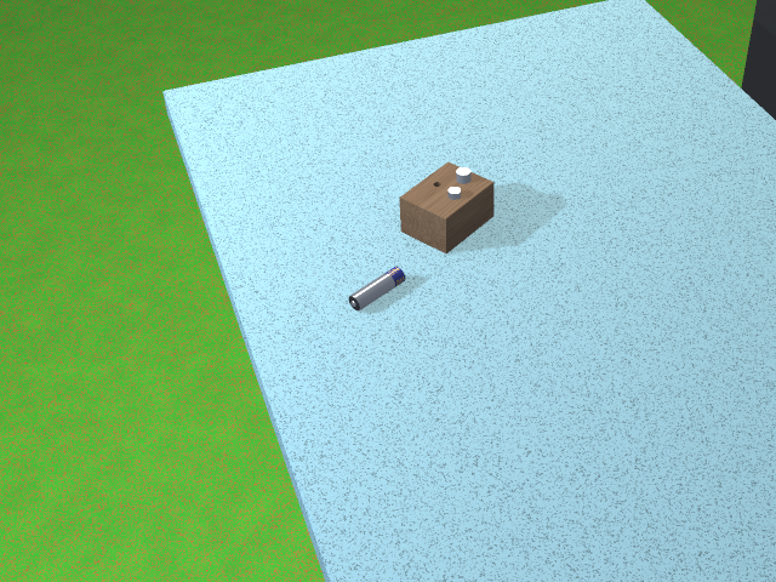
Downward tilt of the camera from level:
41 deg
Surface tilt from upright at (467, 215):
0 deg
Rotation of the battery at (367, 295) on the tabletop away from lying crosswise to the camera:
43 deg
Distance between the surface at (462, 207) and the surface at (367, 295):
11 cm
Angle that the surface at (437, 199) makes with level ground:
0 deg
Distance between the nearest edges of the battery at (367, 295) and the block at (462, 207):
5 cm
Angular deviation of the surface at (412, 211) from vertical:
1 deg
